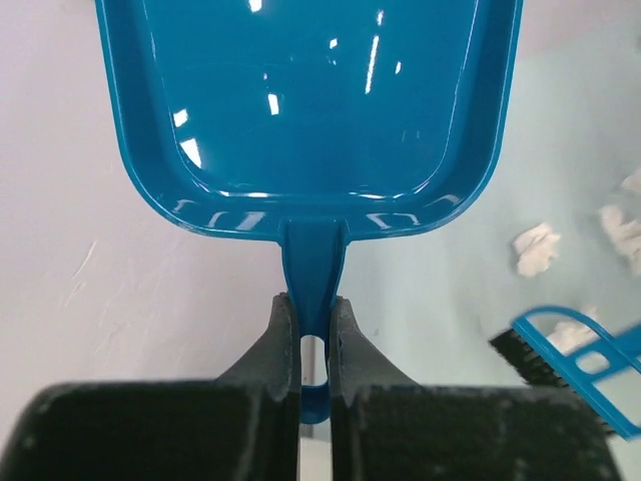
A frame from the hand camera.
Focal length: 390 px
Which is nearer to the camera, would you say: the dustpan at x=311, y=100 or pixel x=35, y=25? The dustpan at x=311, y=100, by the look of it.
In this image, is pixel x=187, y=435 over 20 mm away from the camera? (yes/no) Yes.
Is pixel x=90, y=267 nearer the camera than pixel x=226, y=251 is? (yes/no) Yes.
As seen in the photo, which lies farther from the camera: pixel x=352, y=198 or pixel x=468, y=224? Pixel x=468, y=224, it's more distant.
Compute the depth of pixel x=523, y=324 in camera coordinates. 304 mm, roughly.
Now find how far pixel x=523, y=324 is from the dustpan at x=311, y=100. Roughly 263 mm.
